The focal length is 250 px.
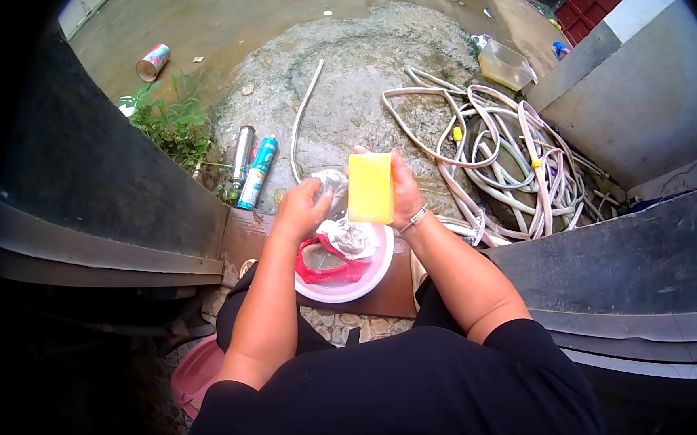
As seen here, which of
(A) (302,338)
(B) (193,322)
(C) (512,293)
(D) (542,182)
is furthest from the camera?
(D) (542,182)

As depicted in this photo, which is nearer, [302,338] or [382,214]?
[382,214]

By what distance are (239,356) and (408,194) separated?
0.318 metres

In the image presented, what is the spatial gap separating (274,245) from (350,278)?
1.475 ft

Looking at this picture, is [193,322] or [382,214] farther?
[193,322]

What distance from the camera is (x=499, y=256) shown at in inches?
26.25

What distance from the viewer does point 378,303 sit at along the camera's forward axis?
785 mm

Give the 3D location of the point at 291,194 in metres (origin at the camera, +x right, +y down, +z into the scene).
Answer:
(-0.089, -0.036, 0.384)

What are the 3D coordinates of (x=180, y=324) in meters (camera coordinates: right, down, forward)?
(-0.622, 0.371, 0.685)

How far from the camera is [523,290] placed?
523mm

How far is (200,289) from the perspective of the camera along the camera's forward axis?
726 mm

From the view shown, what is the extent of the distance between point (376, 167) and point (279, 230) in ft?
0.555

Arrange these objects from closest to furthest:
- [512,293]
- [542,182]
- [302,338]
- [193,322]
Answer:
[512,293], [302,338], [193,322], [542,182]

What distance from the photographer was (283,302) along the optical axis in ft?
1.025

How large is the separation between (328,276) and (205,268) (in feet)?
1.238

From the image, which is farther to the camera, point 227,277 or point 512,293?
point 227,277

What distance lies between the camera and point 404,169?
34.8 cm

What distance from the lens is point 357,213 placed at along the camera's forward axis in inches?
14.86

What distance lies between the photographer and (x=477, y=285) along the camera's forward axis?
0.303 m

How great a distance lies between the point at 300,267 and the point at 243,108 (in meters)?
0.767

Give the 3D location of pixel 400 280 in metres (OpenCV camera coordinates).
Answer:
(0.170, 0.207, 0.793)

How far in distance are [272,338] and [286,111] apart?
98.0cm

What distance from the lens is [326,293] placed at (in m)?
0.690
